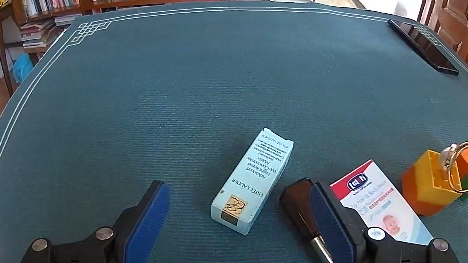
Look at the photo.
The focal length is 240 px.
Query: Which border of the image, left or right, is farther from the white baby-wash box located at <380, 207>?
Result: left
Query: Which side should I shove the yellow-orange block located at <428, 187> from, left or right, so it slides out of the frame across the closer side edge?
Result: left
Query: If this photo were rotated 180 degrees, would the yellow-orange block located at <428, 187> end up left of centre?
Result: yes
